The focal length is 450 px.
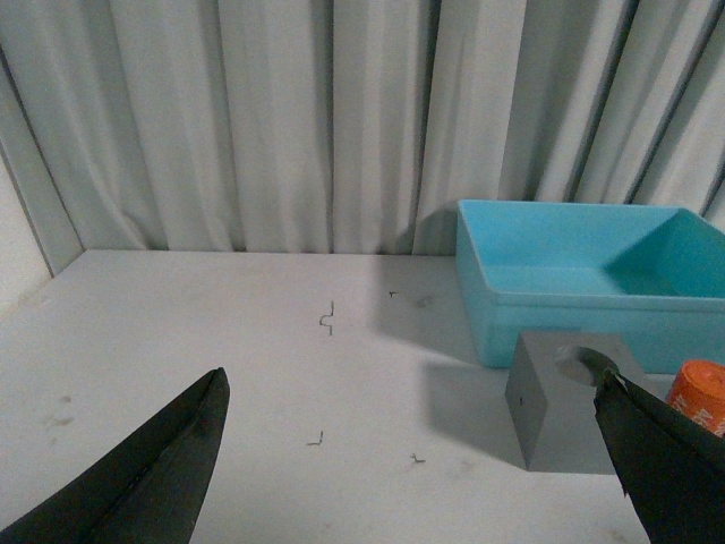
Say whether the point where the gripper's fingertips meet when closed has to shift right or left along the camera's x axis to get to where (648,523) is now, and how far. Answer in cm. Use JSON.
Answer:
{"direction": "right", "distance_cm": 4.5}

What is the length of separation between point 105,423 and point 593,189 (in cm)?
65.1

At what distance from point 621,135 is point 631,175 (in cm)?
6.6

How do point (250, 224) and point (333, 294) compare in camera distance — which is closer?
point (333, 294)

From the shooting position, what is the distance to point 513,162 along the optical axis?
2.022 ft

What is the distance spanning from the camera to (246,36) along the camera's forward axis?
0.51 meters

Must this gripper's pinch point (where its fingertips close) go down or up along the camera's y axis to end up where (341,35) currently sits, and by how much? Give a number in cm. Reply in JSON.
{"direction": "up", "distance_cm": 29.7}

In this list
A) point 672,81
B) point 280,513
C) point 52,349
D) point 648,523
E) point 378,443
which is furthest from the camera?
point 672,81

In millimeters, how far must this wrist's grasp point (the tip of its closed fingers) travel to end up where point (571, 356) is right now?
340

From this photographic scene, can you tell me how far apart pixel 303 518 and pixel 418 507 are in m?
0.09

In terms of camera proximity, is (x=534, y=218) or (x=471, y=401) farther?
(x=534, y=218)

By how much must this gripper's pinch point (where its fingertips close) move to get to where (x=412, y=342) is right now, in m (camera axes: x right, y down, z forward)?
(0.049, 0.051, 0.417)

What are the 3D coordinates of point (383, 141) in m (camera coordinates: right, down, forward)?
(0.028, -0.180, 0.589)

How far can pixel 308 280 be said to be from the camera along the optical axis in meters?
0.63

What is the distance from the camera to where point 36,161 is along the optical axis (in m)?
0.59

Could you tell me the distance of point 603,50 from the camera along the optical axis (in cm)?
53.2

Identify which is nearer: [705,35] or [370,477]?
[370,477]

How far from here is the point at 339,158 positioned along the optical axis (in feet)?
1.96

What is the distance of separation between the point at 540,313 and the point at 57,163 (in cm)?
63.8

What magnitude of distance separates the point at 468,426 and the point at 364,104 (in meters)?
0.39

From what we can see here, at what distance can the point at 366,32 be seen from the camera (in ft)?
1.65

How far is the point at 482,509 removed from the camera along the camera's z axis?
1.138ft

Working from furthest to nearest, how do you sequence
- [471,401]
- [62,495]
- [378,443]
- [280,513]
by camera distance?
1. [471,401]
2. [378,443]
3. [280,513]
4. [62,495]

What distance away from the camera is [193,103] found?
1.835ft

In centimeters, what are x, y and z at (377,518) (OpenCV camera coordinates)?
(1.2, 18.1, 34.0)

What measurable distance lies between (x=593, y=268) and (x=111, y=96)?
69.3 centimetres

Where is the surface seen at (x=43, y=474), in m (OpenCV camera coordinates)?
(-0.263, 0.161, 0.370)
